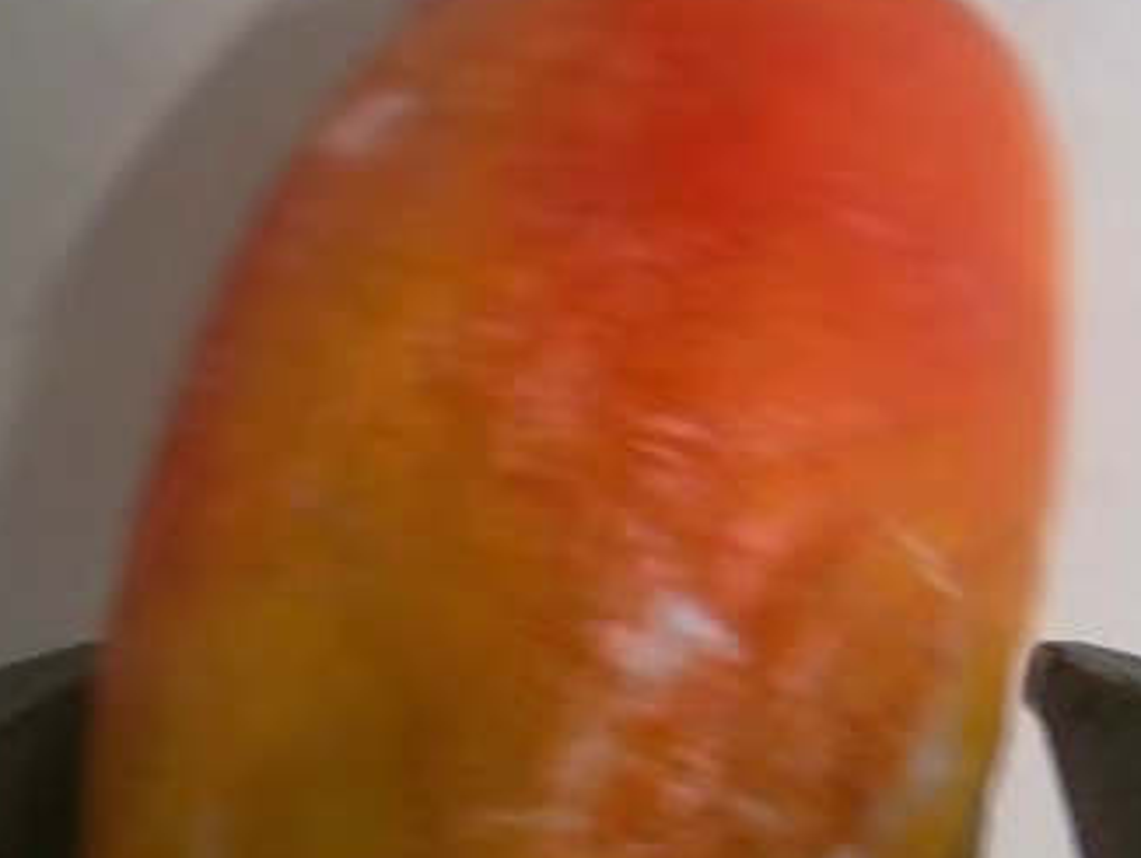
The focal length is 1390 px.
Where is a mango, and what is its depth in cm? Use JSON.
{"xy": [572, 600], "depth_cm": 6.4}
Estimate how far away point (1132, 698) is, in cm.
8.3
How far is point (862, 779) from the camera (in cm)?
7.1
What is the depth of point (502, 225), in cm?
6.8
